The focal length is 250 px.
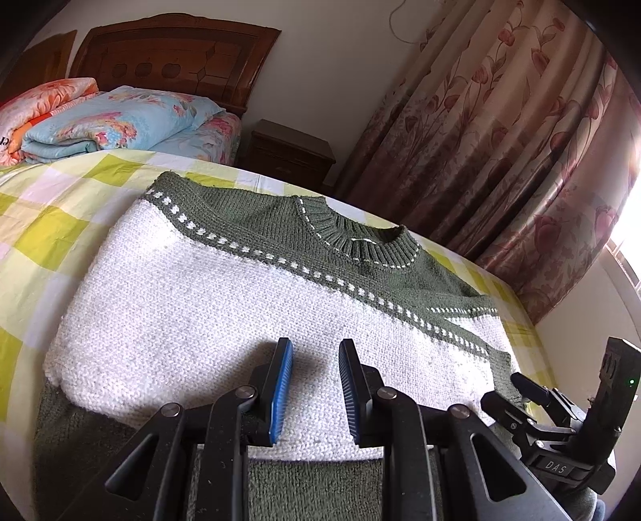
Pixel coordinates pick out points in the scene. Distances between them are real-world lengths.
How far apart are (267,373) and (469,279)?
1.283ft

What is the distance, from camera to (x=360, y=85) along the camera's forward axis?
44.60 inches

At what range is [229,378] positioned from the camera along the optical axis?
97 mm

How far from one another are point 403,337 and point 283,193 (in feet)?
0.666

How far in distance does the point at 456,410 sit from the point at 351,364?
45mm

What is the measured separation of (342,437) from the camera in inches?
3.87

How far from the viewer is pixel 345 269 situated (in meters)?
0.188

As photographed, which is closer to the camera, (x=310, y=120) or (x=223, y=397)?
(x=223, y=397)

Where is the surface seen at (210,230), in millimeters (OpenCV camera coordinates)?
(-73, -34, 158)

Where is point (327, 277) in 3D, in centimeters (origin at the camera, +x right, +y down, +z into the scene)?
(0.8, -0.1, 16.8)

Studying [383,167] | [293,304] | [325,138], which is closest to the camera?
[293,304]

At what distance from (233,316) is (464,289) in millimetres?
281

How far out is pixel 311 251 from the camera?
0.670 ft

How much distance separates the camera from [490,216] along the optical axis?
1.544 ft

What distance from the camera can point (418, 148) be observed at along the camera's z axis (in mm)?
827

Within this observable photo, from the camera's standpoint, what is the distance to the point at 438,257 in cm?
35.0

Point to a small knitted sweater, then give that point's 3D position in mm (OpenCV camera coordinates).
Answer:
(208, 305), at (-55, 13, 116)

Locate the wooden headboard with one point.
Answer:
[172,52]

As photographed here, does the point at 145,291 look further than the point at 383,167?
No
